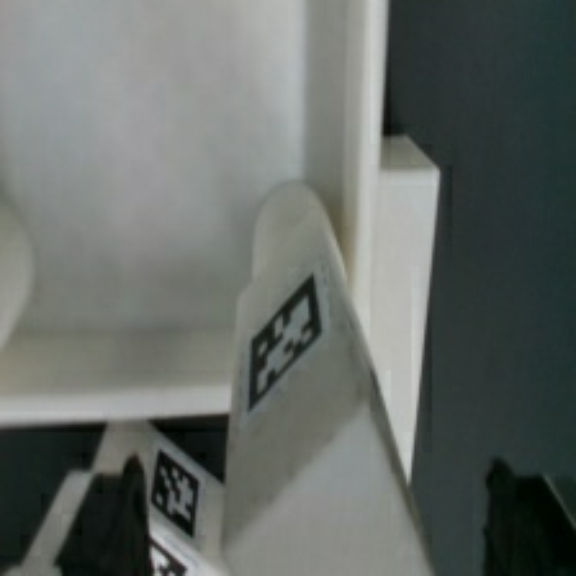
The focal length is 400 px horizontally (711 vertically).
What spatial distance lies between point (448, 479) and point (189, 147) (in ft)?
0.502

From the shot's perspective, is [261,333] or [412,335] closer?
[261,333]

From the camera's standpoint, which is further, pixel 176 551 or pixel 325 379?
pixel 176 551

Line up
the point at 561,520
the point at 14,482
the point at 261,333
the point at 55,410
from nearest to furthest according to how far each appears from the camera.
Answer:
the point at 561,520 < the point at 261,333 < the point at 55,410 < the point at 14,482

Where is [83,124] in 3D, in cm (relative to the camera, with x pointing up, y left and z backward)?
(3.2, 7.3, -14.4)

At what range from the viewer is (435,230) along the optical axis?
0.566ft

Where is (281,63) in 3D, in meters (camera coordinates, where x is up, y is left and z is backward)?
(0.045, 0.004, -0.146)

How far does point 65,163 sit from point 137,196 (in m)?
0.025

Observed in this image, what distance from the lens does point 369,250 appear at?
0.137m

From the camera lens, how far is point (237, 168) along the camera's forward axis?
0.153 m

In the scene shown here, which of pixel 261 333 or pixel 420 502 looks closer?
pixel 261 333

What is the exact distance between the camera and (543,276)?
184mm

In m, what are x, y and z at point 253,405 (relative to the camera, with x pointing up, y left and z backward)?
(-0.016, 0.009, -0.093)

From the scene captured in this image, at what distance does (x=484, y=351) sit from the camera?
18.9 cm

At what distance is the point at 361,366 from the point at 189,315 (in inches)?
4.07

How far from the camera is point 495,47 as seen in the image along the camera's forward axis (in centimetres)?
15.8

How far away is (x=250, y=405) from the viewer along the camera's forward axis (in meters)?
0.093

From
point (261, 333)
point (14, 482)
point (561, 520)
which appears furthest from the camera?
point (14, 482)

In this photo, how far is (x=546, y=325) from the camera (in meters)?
0.190

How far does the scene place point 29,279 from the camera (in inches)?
6.04

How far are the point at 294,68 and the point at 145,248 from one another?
0.224ft

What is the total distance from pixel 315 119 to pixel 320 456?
96 millimetres
